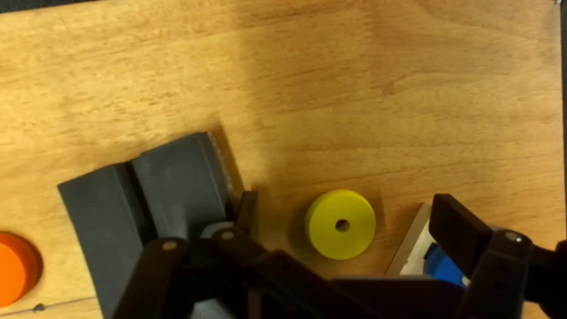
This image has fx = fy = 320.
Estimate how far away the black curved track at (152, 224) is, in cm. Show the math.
Physical span: about 7.0 cm
Edge pixels: (82, 251), (230, 195)
Span in the image = sqrt((230 - 82)^2 + (251 - 195)^2) = 158 px
Distance = focal length * physical span / span in the image = 320 * 7.0 / 158 = 14.2 cm
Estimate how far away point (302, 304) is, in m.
0.078
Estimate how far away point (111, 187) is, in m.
0.142
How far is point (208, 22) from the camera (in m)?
0.157
